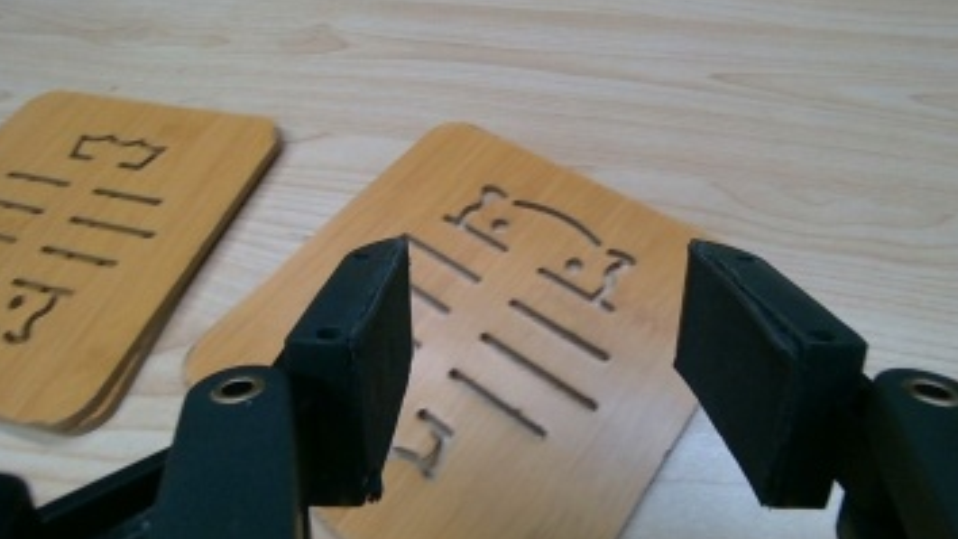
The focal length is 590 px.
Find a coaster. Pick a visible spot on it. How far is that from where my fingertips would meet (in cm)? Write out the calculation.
Where the fingertips would meet: pixel (546, 299), depth ≈ 11.2 cm
Coaster: pixel (550, 404), depth ≈ 17.2 cm
Forward = object depth - fingertip depth = 17.2 - 11.2 = 6.0 cm
Right of the fingertips ≈ 0.6 cm
Down from the fingertips ≈ 3.4 cm
Total distance = sqrt(forward^2 + right^2 + down^2) = sqrt(6.0^2 + 0.6^2 + 3.4^2) = 6.9 cm
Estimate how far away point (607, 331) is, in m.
0.18
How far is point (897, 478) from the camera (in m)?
0.06
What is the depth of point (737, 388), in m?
0.09
